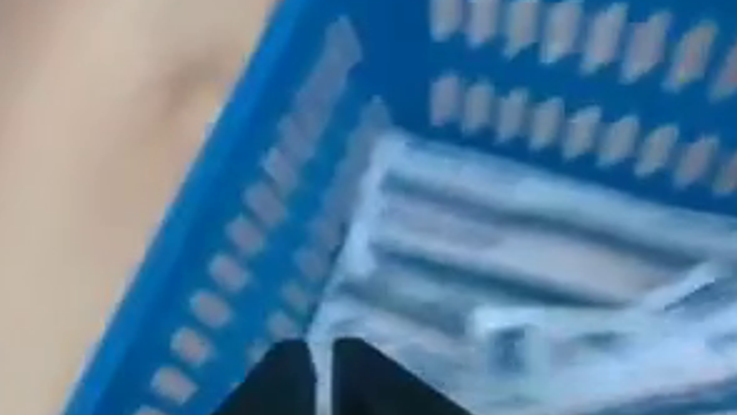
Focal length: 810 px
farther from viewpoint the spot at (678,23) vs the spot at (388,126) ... spot at (388,126)
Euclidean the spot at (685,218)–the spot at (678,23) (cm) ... 4.3
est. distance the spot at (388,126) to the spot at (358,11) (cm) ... 3.2
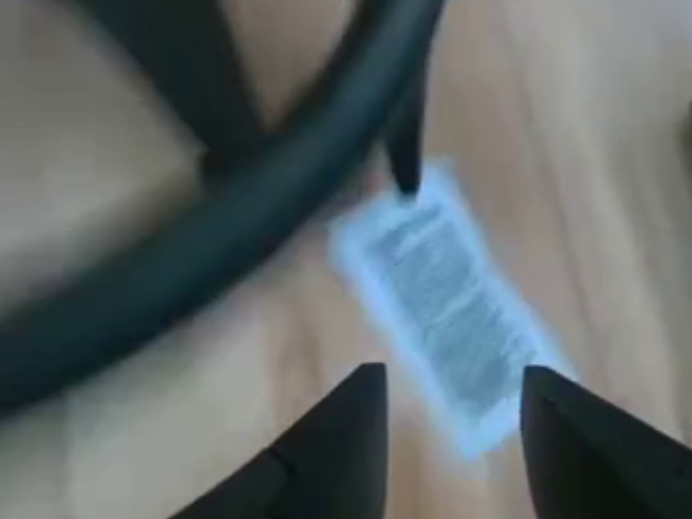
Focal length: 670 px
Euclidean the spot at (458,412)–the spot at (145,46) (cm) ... 9.7
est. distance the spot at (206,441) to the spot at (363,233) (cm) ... 5.7
